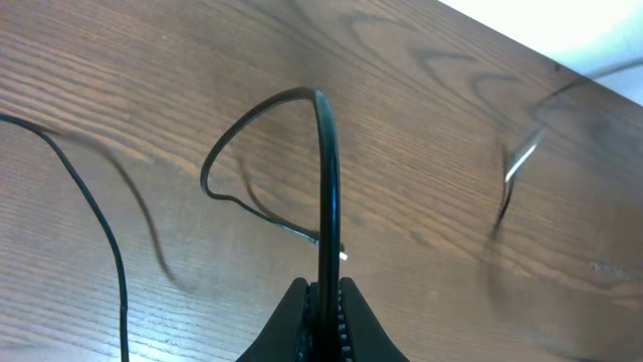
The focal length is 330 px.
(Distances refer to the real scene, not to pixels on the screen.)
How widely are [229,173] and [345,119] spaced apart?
15.2cm

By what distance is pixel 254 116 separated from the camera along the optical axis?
0.36 meters

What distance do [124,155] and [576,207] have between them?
61.0 cm

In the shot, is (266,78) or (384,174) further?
(384,174)

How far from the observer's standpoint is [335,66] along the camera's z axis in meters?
0.41

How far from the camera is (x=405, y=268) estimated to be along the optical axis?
39.3cm

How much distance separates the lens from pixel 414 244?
40.2 cm

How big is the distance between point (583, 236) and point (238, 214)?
0.50 metres

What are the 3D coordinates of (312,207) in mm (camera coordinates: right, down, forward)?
(-13, 30, 372)

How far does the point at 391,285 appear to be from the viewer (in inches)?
15.16

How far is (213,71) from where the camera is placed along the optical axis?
36.3cm

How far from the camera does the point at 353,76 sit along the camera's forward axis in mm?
413

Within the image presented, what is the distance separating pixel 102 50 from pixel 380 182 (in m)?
0.33

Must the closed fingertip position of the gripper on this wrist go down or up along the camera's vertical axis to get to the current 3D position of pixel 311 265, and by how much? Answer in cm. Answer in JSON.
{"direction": "down", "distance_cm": 6.0}

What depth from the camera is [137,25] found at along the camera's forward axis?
346 millimetres

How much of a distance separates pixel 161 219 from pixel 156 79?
0.485 feet

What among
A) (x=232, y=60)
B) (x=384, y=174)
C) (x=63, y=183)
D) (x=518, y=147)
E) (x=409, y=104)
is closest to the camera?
(x=63, y=183)

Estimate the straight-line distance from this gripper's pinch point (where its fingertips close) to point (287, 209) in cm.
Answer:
27.1

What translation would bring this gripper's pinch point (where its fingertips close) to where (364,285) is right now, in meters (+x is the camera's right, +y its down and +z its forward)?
(0.047, 0.086, 0.281)

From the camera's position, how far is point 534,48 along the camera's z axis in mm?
515

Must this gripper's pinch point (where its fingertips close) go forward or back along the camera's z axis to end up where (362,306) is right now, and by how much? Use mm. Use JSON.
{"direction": "back", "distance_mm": 21}

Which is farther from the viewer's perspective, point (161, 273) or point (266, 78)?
point (266, 78)

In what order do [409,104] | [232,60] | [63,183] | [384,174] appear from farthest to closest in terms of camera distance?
[409,104] → [384,174] → [232,60] → [63,183]

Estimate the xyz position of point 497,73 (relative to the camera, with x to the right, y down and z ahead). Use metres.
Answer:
(0.261, -0.161, 0.486)

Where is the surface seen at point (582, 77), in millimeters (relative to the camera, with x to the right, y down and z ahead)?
(432, -173, 540)

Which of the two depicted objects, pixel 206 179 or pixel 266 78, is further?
pixel 266 78

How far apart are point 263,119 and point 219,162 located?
0.07 metres
